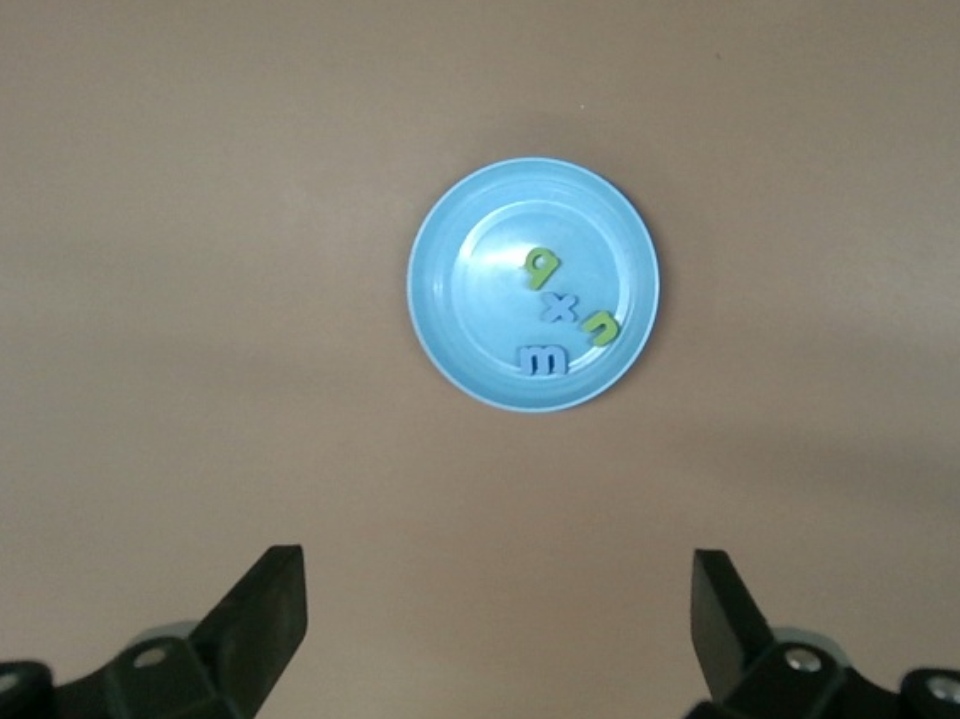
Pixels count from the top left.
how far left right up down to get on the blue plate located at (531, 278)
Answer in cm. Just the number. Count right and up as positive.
(0.3, 7.7)
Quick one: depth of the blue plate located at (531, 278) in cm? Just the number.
53.4
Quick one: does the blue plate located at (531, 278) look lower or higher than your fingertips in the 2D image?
higher
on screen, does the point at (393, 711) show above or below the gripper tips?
below
